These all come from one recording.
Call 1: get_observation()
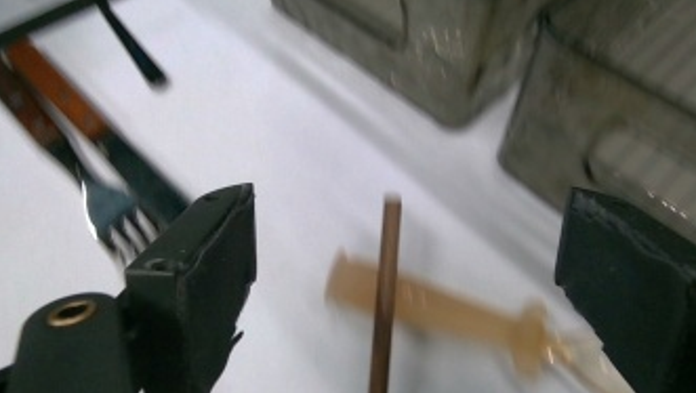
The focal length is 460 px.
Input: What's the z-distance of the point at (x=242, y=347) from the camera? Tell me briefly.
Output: 17.5 centimeters from the camera.
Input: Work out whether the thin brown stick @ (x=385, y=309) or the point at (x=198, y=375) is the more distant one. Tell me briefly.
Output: the thin brown stick @ (x=385, y=309)
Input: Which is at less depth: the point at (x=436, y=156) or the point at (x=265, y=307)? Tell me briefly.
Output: The point at (x=265, y=307) is the nearer one.
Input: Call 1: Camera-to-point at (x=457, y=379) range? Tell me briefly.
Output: Approximately 16.2 centimeters.
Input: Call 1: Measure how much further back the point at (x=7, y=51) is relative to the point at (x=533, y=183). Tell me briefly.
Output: Roughly 7.2 centimeters.
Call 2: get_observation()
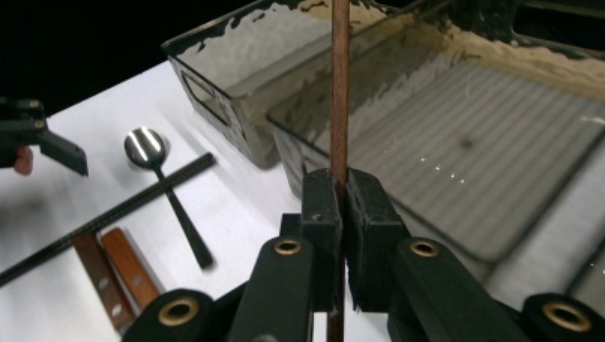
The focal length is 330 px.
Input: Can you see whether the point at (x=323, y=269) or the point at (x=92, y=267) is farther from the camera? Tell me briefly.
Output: That's the point at (x=92, y=267).
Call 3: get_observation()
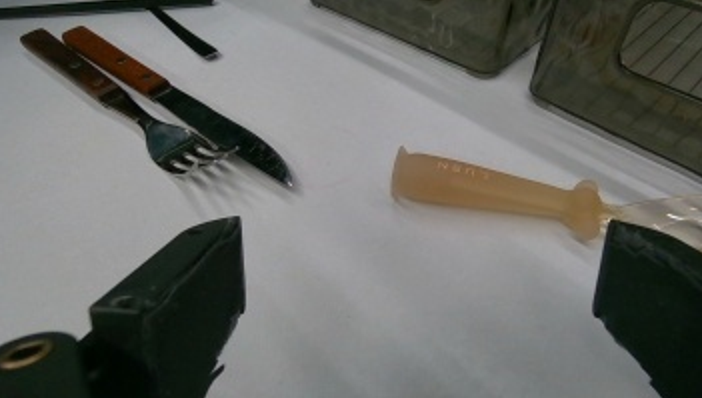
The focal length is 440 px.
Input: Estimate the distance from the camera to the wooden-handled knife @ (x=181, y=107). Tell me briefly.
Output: I'd say 22.3 centimeters.
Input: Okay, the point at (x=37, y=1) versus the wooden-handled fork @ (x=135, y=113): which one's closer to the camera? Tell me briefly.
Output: That's the wooden-handled fork @ (x=135, y=113).
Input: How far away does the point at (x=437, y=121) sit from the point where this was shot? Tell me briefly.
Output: That's 20.7 centimeters.
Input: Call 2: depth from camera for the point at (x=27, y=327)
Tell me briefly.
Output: It's roughly 22.3 centimeters from the lens.
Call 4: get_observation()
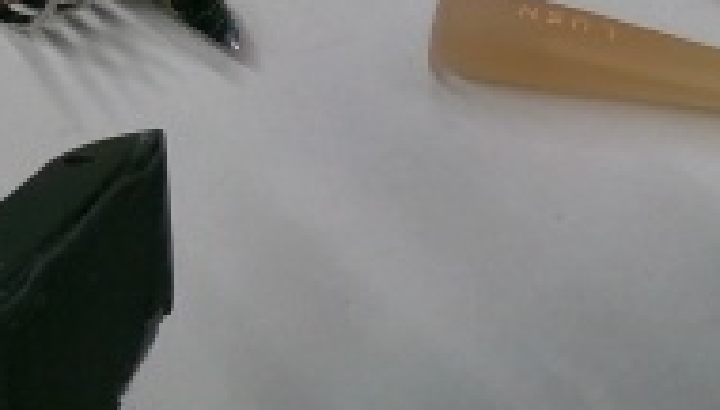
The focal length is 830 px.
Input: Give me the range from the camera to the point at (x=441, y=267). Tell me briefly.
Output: It's roughly 14.9 centimeters from the lens.
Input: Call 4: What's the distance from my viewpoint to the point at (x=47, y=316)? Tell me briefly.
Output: Depth: 6.9 centimeters.
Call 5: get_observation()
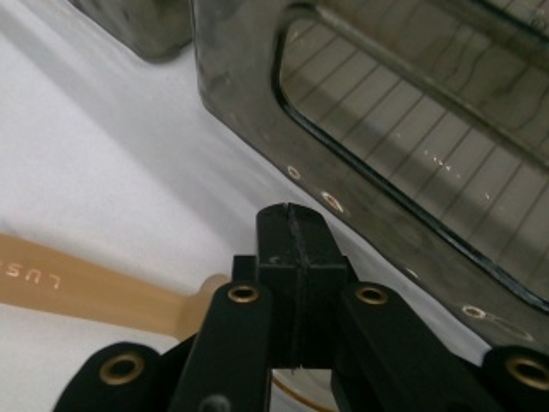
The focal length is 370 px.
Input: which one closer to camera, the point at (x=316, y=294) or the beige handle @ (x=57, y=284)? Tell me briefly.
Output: That's the point at (x=316, y=294).
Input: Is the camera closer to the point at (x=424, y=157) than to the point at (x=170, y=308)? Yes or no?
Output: no
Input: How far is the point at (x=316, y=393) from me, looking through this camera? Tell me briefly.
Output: I'd say 9.6 centimeters.
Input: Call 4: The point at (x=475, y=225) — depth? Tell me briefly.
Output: Estimated at 15.2 centimeters.
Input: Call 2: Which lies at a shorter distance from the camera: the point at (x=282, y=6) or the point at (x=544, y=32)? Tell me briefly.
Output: Looks like the point at (x=282, y=6).
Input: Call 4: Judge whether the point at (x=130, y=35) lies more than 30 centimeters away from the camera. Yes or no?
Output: no
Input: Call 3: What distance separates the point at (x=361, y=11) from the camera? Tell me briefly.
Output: 26.4 centimeters from the camera.
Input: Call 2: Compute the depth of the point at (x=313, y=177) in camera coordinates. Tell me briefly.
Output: Close to 9.5 centimeters.
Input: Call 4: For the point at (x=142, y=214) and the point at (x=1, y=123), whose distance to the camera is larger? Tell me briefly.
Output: The point at (x=1, y=123) is the farther one.
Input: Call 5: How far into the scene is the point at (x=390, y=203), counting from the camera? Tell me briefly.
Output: Maybe 9.6 centimeters.
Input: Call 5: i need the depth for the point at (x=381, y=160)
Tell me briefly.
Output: Roughly 13.2 centimeters.
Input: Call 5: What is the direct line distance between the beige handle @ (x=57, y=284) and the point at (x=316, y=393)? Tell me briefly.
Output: roughly 7.4 centimeters
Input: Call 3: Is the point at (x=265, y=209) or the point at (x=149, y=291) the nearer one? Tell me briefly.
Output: Should be the point at (x=149, y=291).
